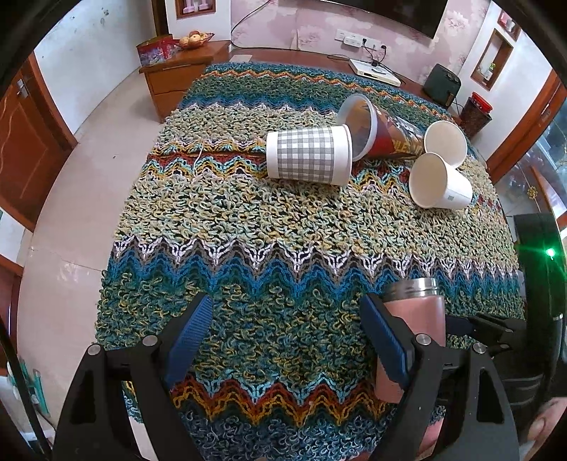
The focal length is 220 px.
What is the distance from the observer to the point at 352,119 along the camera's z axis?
0.247m

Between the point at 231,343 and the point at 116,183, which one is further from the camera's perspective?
the point at 116,183

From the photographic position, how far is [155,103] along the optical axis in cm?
102.9

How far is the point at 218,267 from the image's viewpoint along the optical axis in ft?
0.663

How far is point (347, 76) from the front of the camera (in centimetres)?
39.9

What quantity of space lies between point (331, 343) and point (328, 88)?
0.433 metres

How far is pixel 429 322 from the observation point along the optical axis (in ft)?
0.462

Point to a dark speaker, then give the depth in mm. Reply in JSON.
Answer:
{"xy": [441, 84], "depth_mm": 957}

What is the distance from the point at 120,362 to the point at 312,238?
0.638 ft

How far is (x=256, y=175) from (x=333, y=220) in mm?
104

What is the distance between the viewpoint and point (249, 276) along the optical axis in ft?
0.660

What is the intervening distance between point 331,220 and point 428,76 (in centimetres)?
189.8

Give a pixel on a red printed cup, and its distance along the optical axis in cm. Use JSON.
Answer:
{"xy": [375, 130], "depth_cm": 20.9}

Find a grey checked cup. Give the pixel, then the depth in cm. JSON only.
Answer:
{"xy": [306, 154], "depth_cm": 20.0}

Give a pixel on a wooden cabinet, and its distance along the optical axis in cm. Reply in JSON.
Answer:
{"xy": [181, 75], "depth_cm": 88.3}

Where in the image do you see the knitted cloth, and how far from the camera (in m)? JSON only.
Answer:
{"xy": [247, 220], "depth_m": 0.222}

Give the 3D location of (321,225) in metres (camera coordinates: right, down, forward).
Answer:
(0.038, -0.012, 0.225)

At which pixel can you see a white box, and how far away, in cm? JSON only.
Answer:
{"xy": [374, 72], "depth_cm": 101.4}

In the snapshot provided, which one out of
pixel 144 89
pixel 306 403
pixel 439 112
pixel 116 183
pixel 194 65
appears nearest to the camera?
pixel 306 403

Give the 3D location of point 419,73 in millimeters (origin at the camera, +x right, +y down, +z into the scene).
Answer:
(1077, -1301, 1111)

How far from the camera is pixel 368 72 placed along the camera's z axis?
1000 millimetres

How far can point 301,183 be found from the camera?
0.247m

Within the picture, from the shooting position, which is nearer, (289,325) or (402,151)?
(289,325)
